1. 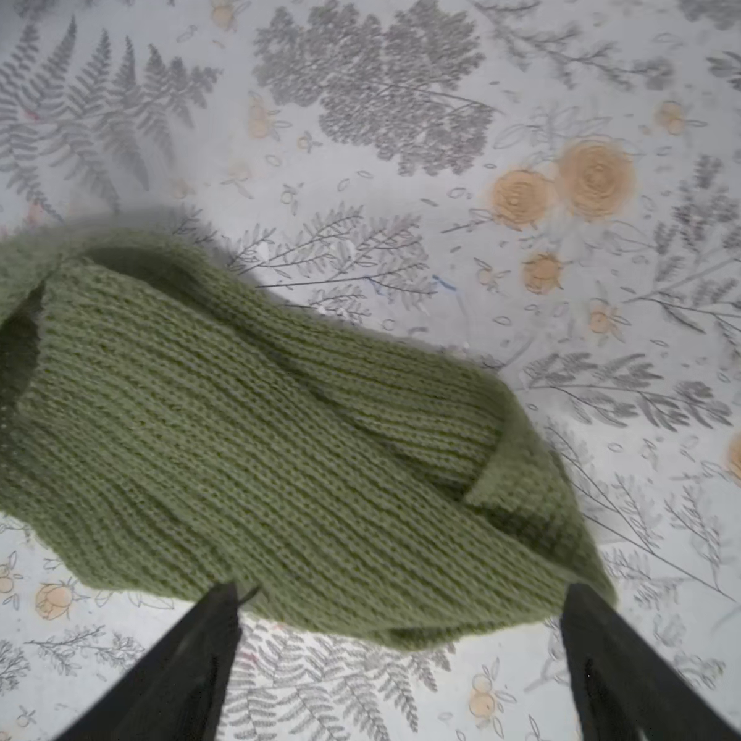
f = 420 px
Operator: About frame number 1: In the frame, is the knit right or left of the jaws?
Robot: left
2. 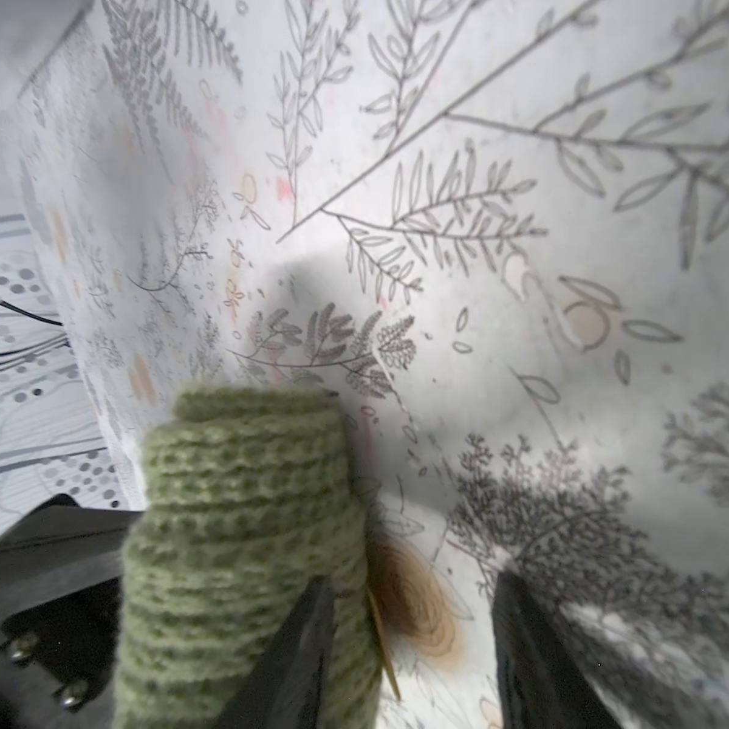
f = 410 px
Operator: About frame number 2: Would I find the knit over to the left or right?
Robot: left
